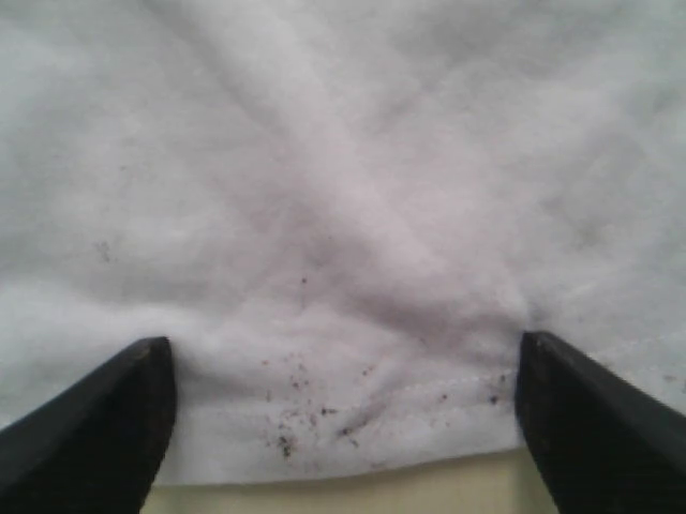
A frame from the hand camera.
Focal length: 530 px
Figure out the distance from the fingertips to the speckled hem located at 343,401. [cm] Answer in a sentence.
From the end effector fingertips to the speckled hem located at 343,401 it is 0.7 centimetres.

